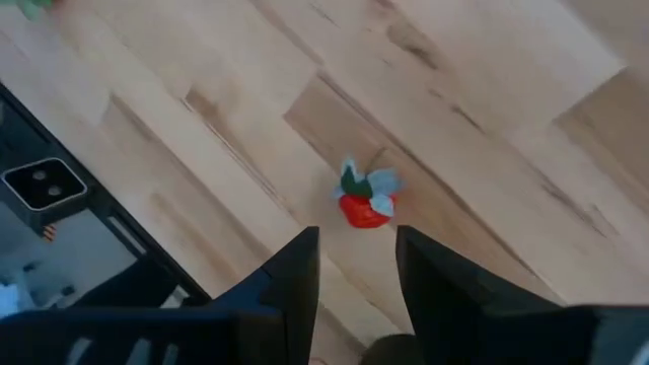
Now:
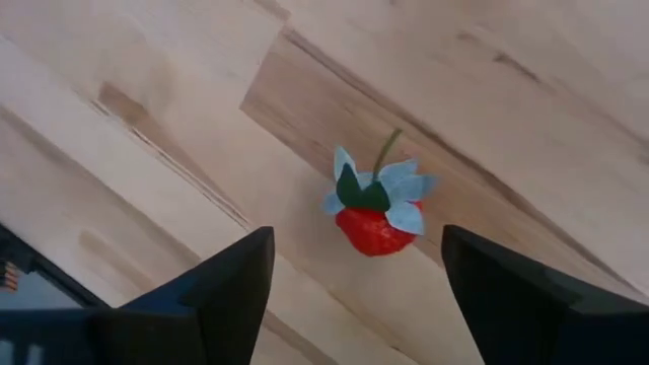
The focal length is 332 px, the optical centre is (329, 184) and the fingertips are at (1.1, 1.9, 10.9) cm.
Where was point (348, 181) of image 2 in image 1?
[348, 178]
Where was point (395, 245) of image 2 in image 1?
[374, 223]
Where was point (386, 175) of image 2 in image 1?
[373, 177]
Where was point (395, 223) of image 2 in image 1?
[375, 207]
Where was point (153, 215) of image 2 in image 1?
[211, 187]
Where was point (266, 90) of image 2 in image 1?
[302, 109]
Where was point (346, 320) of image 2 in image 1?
[337, 278]
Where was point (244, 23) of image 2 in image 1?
[293, 63]
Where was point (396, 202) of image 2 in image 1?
[377, 194]
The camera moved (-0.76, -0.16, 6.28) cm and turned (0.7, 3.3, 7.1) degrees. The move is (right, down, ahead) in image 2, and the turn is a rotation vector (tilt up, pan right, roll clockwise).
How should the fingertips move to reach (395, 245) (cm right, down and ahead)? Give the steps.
Same point in image 1: (374, 223)
Lens distortion: small
Without the rotation = (374, 223) rotated by (-0.7, -3.3, -7.1) degrees = (359, 222)
Shift in x = 359 - 395 = -36 px
Pixels from centre = 359 - 329 = 30 px
Depth = (focal length * move right - pixels from centre * move ahead) / shift = (332 * (-0.76) - 30 * 6.28) / (-36) = (-252.32 - 188.4) / (-36) = -440.72 / (-36) = 12.2 cm
Right of the camera = (x - centre x) * depth / focal length = (395 - 329) * 12.2 / 332 = 2.4 cm
Down from the camera = (y - centre y) * depth / focal length = (245 - 184) * 12.2 / 332 = 2.2 cm
Offset = (right, down, depth) - fingertips = (2.4, 2.2, 12.2) - (1.1, 1.9, 10.9) = (1.3, 0.3, 1.3) cm
Between the fingers? maybe
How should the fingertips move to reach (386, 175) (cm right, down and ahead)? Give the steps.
Same point in image 1: (373, 177)
Lens distortion: small
Without the rotation = (373, 177) rotated by (-0.7, -3.3, -7.1) degrees = (353, 177)
Shift in x = 353 - 386 = -33 px
Pixels from centre = 353 - 329 = 24 px
Depth = (focal length * move right - pixels from centre * move ahead) / shift = (332 * (-0.76) - 24 * 6.28) / (-33) = (-252.32 - 150.72) / (-33) = -403.04 / (-33) = 12.2 cm
Right of the camera = (x - centre x) * depth / focal length = (386 - 329) * 12.2 / 332 = 2.1 cm
Down from the camera = (y - centre y) * depth / focal length = (175 - 184) * 12.2 / 332 = -0.3 cm
Offset = (right, down, depth) - fingertips = (2.1, -0.3, 12.2) - (1.1, 1.9, 10.9) = (1.0, -2.2, 1.3) cm
Between the fingers? no
